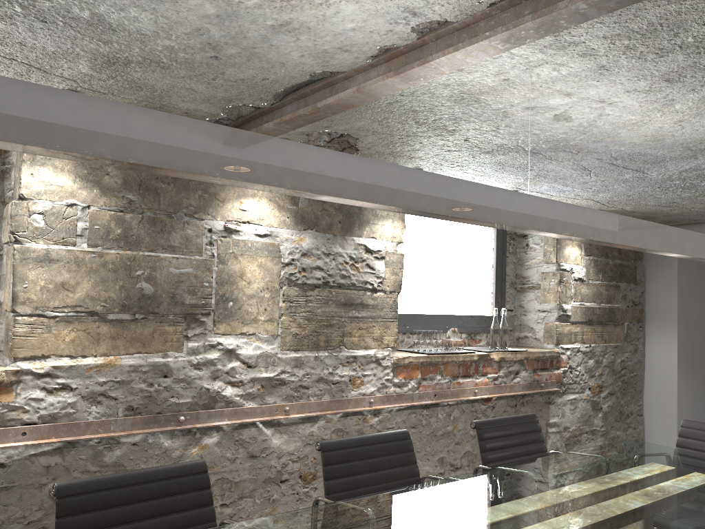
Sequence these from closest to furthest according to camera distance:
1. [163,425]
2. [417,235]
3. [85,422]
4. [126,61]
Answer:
[126,61]
[85,422]
[163,425]
[417,235]

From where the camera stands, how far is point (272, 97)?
2344 mm

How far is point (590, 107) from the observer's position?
7.65ft

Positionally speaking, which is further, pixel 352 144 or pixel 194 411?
pixel 352 144

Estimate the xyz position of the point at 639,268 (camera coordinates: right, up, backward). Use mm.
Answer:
(2556, -34, -5428)

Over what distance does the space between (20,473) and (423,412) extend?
2.20m

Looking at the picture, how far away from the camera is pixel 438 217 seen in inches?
69.0

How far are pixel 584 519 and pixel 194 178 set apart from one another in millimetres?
1608

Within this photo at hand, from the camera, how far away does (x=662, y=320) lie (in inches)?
211

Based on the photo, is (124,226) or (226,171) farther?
(124,226)

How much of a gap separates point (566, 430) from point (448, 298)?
1394mm

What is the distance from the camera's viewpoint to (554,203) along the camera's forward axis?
2.03m

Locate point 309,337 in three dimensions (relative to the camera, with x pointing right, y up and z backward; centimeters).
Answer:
(-23, -39, -325)

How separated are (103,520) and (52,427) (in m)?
0.84

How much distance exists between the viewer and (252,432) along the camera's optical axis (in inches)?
119

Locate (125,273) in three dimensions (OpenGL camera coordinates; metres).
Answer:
(-0.99, -0.04, -2.66)

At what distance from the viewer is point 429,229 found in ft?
14.4

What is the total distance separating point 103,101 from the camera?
1143mm

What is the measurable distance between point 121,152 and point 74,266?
1559 mm

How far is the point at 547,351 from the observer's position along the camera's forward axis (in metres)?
4.52

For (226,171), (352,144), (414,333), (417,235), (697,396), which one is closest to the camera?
(226,171)

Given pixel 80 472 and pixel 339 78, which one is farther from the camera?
pixel 80 472

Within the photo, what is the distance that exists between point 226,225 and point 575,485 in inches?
74.7
